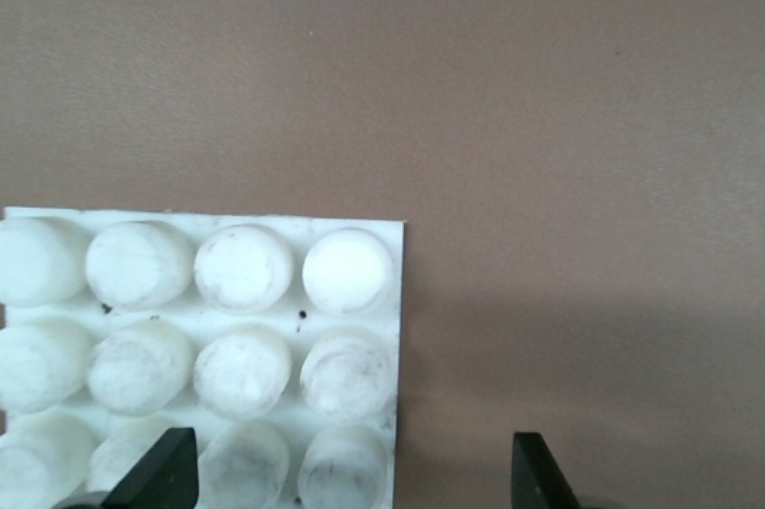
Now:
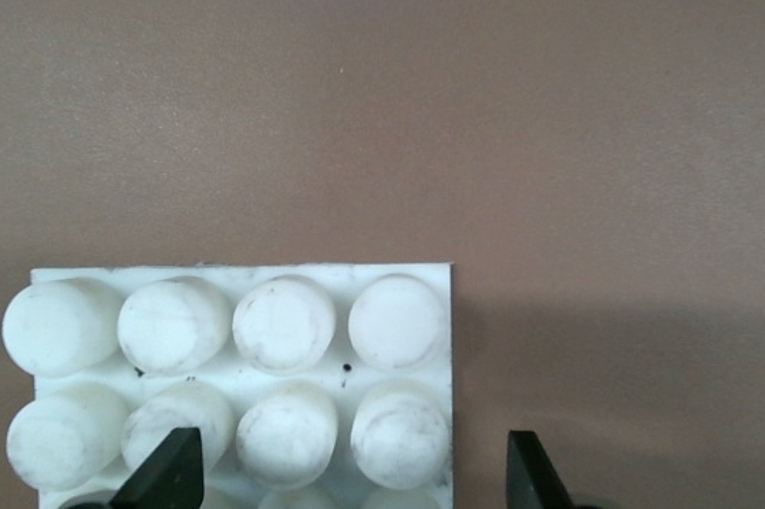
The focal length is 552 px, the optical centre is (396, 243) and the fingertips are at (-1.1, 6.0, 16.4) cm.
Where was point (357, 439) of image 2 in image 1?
[306, 377]
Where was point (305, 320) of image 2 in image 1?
[261, 265]
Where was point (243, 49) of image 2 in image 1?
[218, 7]
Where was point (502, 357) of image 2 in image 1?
[449, 312]
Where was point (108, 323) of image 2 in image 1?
[77, 261]
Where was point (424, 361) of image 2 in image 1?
[371, 308]
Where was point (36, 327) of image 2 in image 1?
[7, 259]
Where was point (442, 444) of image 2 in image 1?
[385, 386]
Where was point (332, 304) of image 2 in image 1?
[289, 253]
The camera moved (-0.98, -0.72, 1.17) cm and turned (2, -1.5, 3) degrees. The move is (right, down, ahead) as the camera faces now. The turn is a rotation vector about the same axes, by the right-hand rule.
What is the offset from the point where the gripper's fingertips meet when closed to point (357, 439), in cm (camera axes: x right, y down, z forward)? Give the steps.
Same point in image 1: (306, 377)
Lens distortion: small
Corrected for the turn = (306, 377) rotated by (-2, 1.5, -3) degrees = (328, 401)
Parallax in y = 401 − 439 = -38 px
Pixels from centre = 401 − 243 = 158 px
Depth = (focal length × move down − pixels from centre × move ahead) / parallax = (552 × (-0.72) − 158 × 1.17) / (-38) = (-397.44 − 184.86) / (-38) = -582.3 / (-38) = 15.3 cm
Right of the camera = (x − centre x) × depth / focal length = (357 − 396) × 15.3 / 552 = -1.1 cm
Down from the camera = (y − centre y) × depth / focal length = (439 − 243) × 15.3 / 552 = 5.4 cm
From the fingertips = (right, down, depth) − fingertips = (-1.1, 5.4, 15.3) − (-1.1, 6.0, 16.4) = (0.0, -0.6, -1.1) cm
If I closed now, would that point be between the fingertips? yes
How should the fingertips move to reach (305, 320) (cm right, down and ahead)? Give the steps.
Same point in image 1: (261, 265)
Lens distortion: small
Corrected for the turn = (261, 265) rotated by (-2, 1.5, -3) degrees = (278, 291)
Parallax in y = 291 − 320 = -29 px
Pixels from centre = 291 − 243 = 48 px
Depth = (focal length × move down − pixels from centre × move ahead) / parallax = (552 × (-0.72) − 48 × 1.17) / (-29) = (-397.44 − 56.16) / (-29) = -453.6 / (-29) = 15.6 cm
Right of the camera = (x − centre x) × depth / focal length = (305 − 396) × 15.6 / 552 = -2.6 cm
Down from the camera = (y − centre y) × depth / focal length = (320 − 243) × 15.6 / 552 = 2.2 cm
From the fingertips = (right, down, depth) − fingertips = (-2.6, 2.2, 15.6) − (-1.1, 6.0, 16.4) = (-1.5, -3.8, -0.8) cm
If I closed now, would that point be between the fingertips? no
